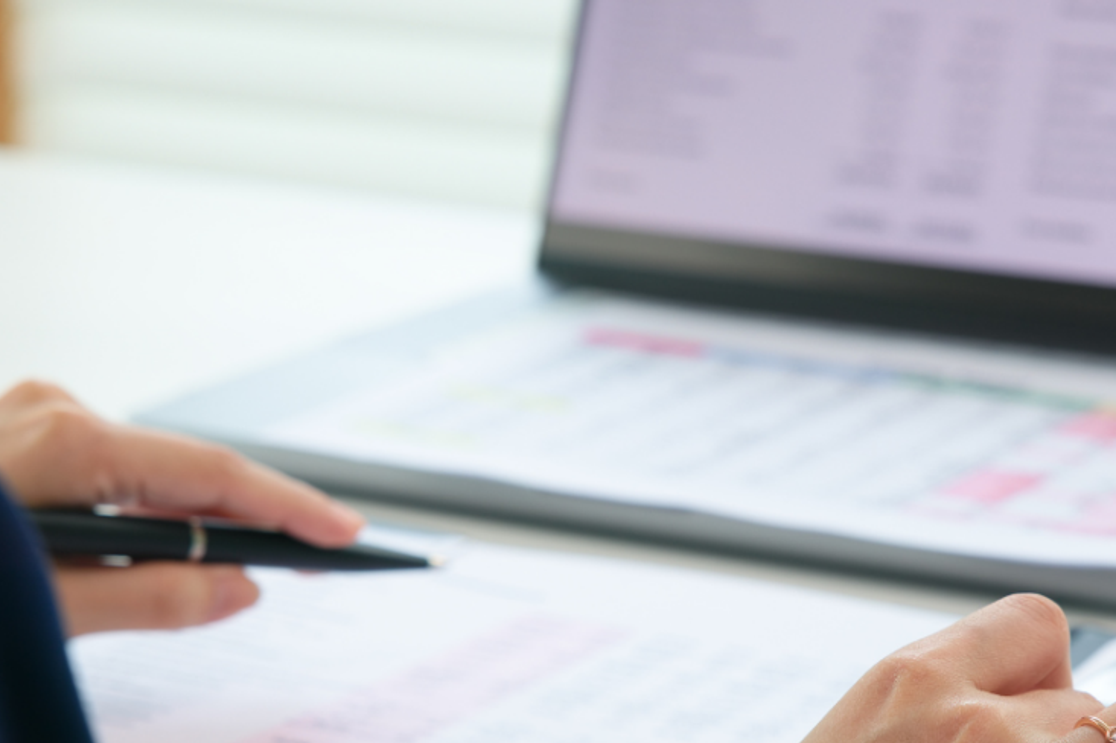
point-to-point distance the printed spreadsheet page at (838, 427)–the black pen at (206, 544):
17.9 cm.
farther of the black pen and the printed spreadsheet page at (838, 427):
The printed spreadsheet page.
the spot at pixel (398, 401) observed depth:
71.1 cm.
the spot at pixel (912, 311) distance to camera:
77.6 cm.
the spot at pixel (1061, 495) distance to camera:
64.1 cm.
